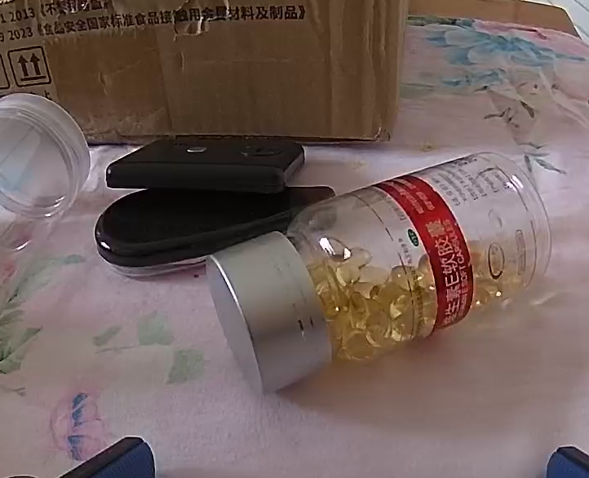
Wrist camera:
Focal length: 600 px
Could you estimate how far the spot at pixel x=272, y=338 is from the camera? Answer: 144 mm
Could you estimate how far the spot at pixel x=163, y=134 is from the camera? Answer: 273 mm
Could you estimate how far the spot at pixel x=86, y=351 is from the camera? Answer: 184 mm
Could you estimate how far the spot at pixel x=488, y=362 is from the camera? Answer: 171 mm
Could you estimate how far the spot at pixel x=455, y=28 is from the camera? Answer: 381 mm
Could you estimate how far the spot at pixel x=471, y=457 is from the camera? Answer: 147 mm
